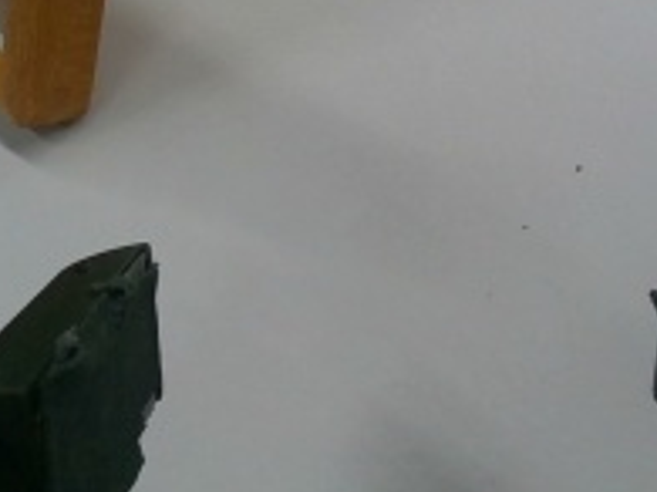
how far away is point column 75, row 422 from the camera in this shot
Around 7.2 centimeters.
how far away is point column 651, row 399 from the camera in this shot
Around 15.2 centimeters.
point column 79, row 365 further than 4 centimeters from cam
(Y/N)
Y.
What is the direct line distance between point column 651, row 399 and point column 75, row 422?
Around 12.3 centimeters.
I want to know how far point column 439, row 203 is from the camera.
Around 18.4 centimeters.
